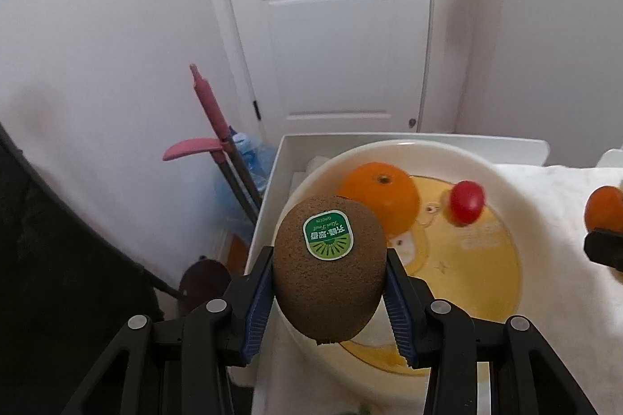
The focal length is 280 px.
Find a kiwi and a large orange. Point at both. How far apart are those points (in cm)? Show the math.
Kiwi: pixel (327, 290), depth ≈ 8.9 cm
Large orange: pixel (380, 186), depth ≈ 17.3 cm
Offset in the image plane ≈ 4.8 cm
Depth offset = 17.3 - 8.9 = 8.4 cm
Straight-line distance = sqrt(offset in the image plane^2 + depth offset^2) = sqrt(4.8^2 + 8.4^2) = 9.7 cm
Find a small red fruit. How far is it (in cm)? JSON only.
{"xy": [466, 199], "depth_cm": 18.6}
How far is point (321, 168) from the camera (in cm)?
20.6
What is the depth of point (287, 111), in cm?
122.7
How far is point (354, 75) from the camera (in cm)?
107.2
